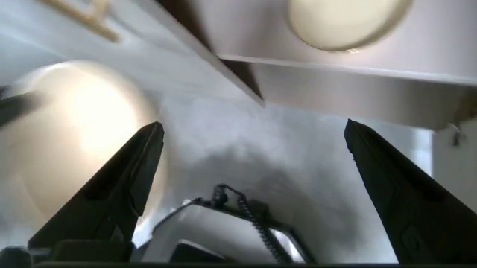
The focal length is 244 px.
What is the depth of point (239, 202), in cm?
56.7
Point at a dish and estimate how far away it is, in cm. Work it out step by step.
Position in the image: (346, 18)
Opposite edges: (291, 26), (396, 26)
Size in pixels = 396 - 291 = 105 px
Actual size ≈ 13.5 cm
Distance = focal length · actual size / size in pixels = 244 · 13.5 / 105 = 31.4 cm
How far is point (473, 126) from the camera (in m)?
0.404
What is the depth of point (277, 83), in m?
0.711
